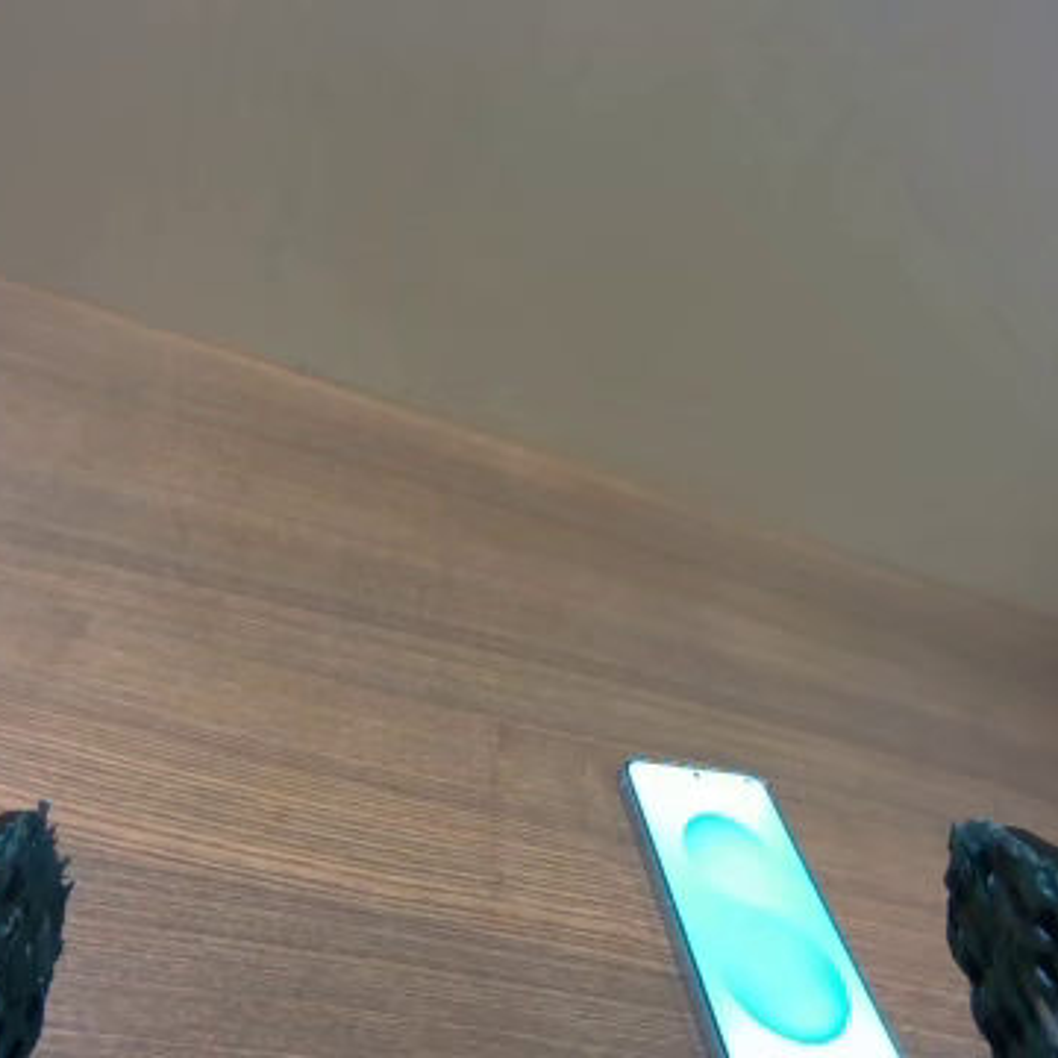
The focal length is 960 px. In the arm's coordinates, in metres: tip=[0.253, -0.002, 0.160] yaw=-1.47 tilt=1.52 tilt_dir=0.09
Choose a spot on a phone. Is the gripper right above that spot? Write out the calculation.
Phone: pixel (780, 994)
Going straight down, the gripper lands: below the picture
Error right in the picture ≈ 0.160 m
Error up in the picture ≈ 0.141 m
Picture right, in the arm's axes = (cos(yaw), sin(yaw)) = (cos(-1.47), sin(-1.47)) = (0.101, -0.995)
Picture up, in the arm's axes = (-sin(yaw), cos(yaw)) = (0.995, 0.101)
Move = error right * picture right + error up * picture up = 0.160 * (0.101, -0.995) + 0.141 * (0.995, 0.101) = (0.156, -0.145) m
New position = tip + move = (0.253, -0.002) + (0.156, -0.145) = (0.409, -0.147) m
Distance to move = sqrt(0.156^2 + (-0.145)^2) = 0.213 m
Lined up (within 0.02 m)? 0.213 >= 0.02, so no
